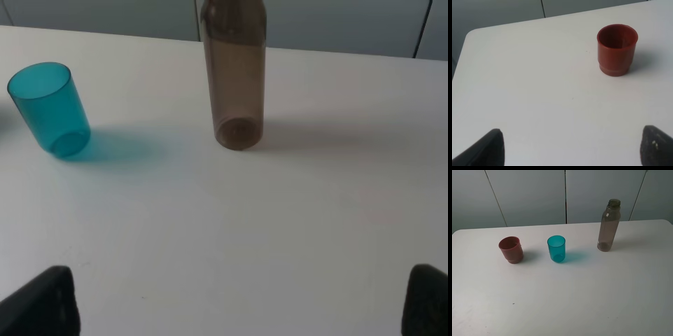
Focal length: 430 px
Which is at a greater distance from the camera, the surface at (355, 260) or the teal cup near (50, 107)?

the teal cup near (50, 107)

Say the depth of the bottle near (234, 74). [centimeters] A rough figure will do.

43 cm

The surface at (291, 86) — depth in centimeters? A rough figure will do.

58 cm

Length of the straight line joining the teal cup near (50, 107) and the bottle near (234, 74) in centimeters? A rough figure will do.

20 cm

